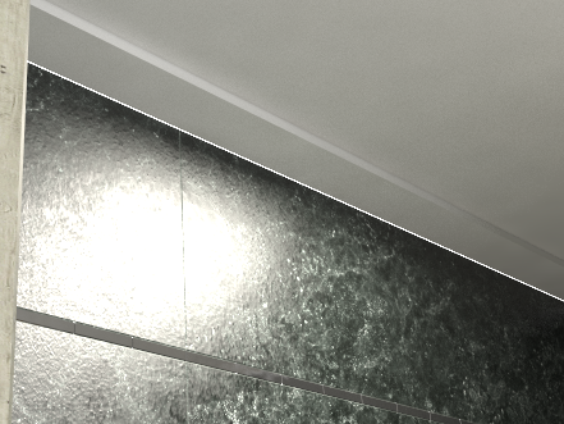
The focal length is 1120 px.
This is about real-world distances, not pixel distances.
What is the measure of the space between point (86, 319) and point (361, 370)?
87 centimetres

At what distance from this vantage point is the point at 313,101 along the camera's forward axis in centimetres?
294

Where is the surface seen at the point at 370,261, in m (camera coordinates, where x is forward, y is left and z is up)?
(3.34, -0.26, -0.15)

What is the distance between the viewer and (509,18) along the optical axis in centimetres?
266

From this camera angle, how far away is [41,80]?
8.88 ft

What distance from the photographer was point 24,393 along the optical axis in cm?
235

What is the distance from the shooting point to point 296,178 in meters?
3.22

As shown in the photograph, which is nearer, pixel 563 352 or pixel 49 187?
pixel 49 187

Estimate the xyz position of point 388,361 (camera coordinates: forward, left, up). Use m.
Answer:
(3.21, -0.30, -0.43)

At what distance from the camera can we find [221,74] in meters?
2.82

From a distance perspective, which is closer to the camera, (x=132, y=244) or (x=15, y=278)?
(x=15, y=278)

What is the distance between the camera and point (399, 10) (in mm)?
2625

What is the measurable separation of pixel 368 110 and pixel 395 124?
11 centimetres

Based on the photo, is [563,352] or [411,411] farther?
[563,352]

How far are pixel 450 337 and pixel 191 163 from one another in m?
1.05

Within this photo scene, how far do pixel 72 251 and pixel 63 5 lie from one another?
1.73ft

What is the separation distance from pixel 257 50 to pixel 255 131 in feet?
1.01

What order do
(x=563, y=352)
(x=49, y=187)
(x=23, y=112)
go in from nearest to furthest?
1. (x=23, y=112)
2. (x=49, y=187)
3. (x=563, y=352)

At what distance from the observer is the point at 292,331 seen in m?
2.97

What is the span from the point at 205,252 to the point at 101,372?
1.54 ft

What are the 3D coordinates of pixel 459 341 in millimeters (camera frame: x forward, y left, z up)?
(3520, -551, -410)

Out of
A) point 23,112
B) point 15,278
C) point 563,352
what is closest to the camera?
point 15,278

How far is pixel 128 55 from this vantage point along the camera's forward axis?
8.84 ft
